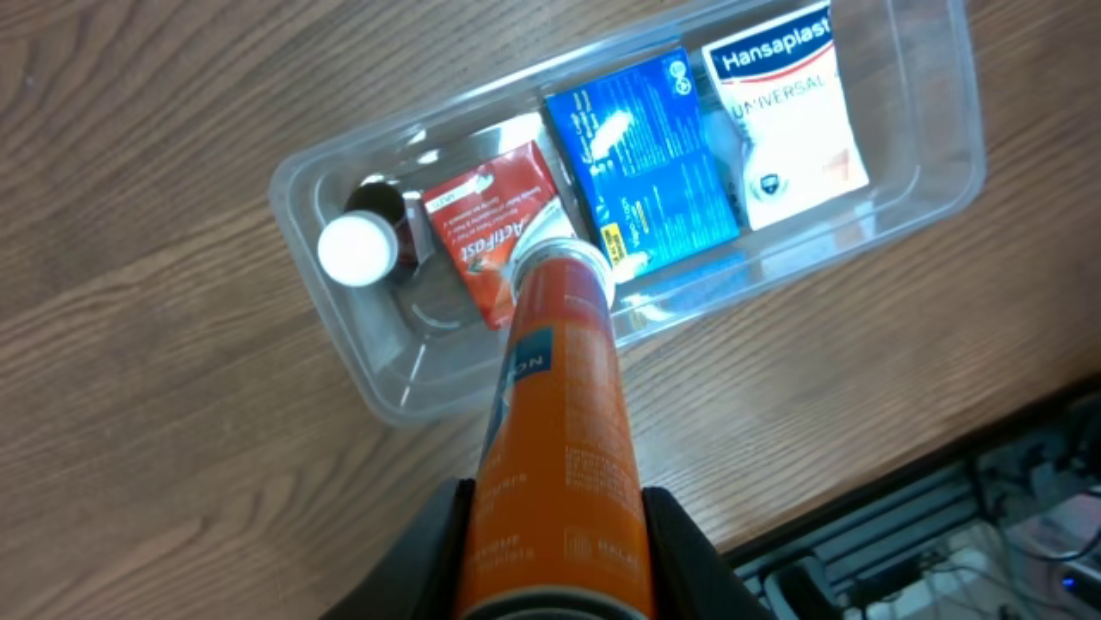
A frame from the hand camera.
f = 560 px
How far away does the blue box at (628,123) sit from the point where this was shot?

0.307m

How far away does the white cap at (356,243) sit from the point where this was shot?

0.226m

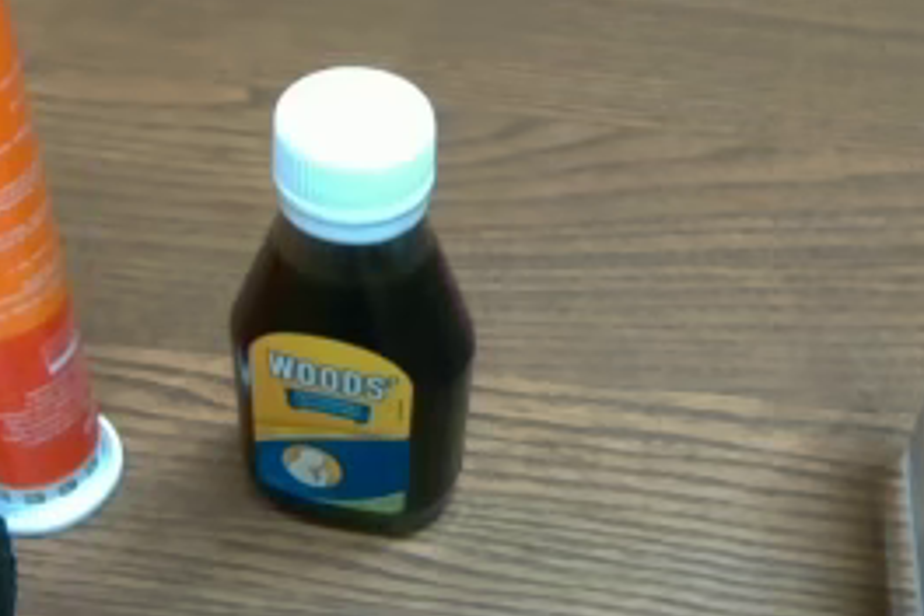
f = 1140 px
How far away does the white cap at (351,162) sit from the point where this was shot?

0.202m

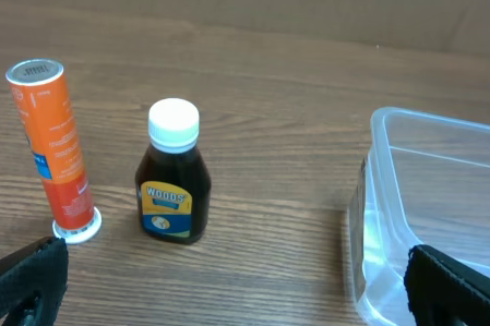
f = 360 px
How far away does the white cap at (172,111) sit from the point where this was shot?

0.208m

